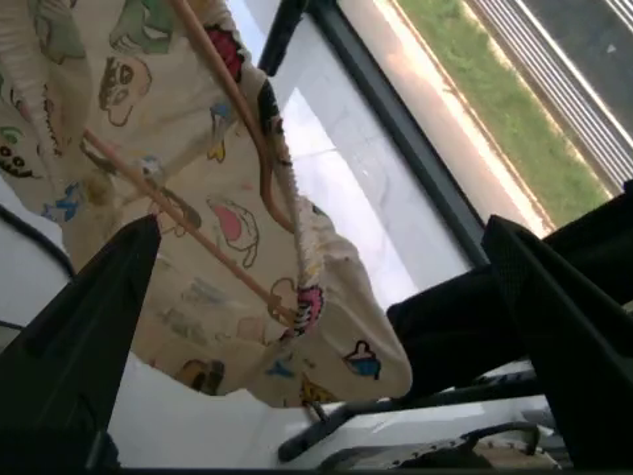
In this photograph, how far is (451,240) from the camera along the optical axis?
1.046m

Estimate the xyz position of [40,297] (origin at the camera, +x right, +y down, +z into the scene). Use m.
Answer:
(-0.526, 0.114, 0.770)

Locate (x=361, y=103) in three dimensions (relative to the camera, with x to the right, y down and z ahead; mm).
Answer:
(118, -354, 1137)

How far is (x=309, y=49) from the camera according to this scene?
1.160m

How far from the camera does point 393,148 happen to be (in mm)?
1108

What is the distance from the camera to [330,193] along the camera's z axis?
100.9 centimetres

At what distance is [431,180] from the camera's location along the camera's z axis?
106.5cm

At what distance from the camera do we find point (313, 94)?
3.628ft

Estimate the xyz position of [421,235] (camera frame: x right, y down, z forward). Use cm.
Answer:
(24.6, -0.5, 103.3)

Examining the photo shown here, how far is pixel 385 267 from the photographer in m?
0.973

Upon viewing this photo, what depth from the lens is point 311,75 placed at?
1.129 metres

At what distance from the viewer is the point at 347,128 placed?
43.15 inches
